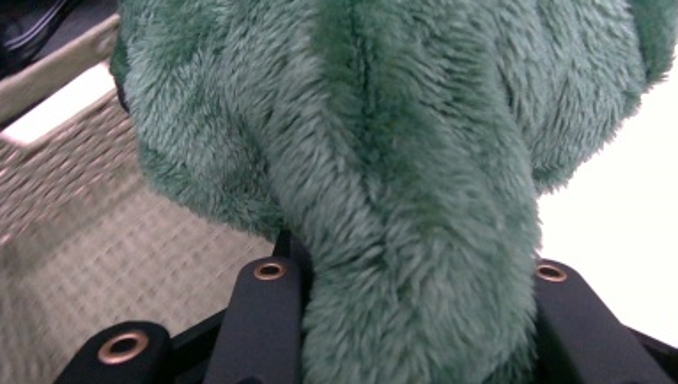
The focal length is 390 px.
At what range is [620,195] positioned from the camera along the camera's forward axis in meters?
0.28

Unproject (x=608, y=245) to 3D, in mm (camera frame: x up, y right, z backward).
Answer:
(-39, 198, -274)

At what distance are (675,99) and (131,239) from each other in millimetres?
467

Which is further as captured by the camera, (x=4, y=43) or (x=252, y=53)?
(x=4, y=43)

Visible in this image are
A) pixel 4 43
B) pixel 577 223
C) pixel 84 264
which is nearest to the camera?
pixel 577 223

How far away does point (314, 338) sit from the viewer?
0.208 feet

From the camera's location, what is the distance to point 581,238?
27.9cm

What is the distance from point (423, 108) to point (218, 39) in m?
0.04

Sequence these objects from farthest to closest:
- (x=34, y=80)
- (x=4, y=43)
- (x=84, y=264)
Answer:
1. (x=4, y=43)
2. (x=84, y=264)
3. (x=34, y=80)

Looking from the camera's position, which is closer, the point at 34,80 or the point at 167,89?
the point at 167,89

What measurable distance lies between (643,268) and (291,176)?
0.996 ft

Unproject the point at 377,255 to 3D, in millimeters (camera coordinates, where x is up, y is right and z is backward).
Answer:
(-11, 7, -65)

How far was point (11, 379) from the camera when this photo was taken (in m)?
0.27

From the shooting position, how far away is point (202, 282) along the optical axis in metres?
0.30

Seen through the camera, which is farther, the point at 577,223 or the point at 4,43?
the point at 4,43

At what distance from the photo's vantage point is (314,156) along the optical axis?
0.07m

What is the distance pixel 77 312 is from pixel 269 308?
31.6 centimetres

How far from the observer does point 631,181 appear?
0.29 meters

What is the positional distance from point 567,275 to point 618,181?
275 mm

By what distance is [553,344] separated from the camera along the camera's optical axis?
6.0 centimetres

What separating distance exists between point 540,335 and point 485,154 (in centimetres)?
3.2

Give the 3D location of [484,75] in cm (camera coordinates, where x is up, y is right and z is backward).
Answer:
(2.1, 2.6, -6.8)

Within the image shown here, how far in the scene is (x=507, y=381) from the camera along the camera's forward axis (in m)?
0.07
